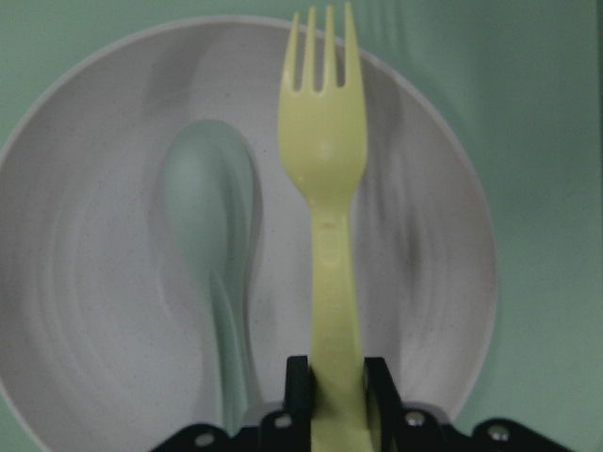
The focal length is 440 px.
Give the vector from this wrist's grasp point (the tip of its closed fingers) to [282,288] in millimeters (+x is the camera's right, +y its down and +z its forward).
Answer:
(-21, -32, 25)

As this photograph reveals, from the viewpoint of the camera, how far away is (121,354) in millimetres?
189

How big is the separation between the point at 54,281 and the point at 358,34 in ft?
0.528

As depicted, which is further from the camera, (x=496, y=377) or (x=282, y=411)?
(x=496, y=377)

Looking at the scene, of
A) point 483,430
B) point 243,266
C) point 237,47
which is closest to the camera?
point 483,430

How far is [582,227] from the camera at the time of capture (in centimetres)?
18.6

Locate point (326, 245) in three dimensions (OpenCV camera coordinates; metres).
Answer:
(0.008, 0.006, 0.147)

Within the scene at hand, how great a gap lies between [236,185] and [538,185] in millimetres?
126

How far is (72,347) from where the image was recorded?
0.185 metres

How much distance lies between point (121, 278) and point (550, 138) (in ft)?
0.620

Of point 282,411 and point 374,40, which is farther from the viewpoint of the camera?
point 374,40

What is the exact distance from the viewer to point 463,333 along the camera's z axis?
19.0 cm

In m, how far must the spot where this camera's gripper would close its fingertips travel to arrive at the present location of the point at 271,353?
0.039

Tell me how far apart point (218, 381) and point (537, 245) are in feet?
0.491

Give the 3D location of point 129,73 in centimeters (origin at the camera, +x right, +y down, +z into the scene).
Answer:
(-6.4, -5.7, 16.3)

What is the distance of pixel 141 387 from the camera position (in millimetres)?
191

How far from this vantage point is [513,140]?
0.181 metres

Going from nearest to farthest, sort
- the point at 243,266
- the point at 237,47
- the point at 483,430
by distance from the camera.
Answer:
the point at 483,430
the point at 237,47
the point at 243,266

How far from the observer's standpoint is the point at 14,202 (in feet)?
0.550

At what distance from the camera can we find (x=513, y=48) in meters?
0.177

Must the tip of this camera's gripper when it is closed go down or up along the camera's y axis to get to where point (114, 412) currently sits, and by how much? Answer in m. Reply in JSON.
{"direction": "down", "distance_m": 0.024}

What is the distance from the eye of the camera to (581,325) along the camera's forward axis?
191mm

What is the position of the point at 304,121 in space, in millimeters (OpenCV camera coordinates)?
(1, -35, 145)

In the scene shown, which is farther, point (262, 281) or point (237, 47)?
point (262, 281)

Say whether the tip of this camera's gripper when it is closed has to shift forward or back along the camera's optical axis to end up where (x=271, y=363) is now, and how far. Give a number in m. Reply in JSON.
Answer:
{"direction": "forward", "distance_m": 0.030}

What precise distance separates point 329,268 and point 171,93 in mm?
92

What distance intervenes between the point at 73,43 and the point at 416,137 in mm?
142
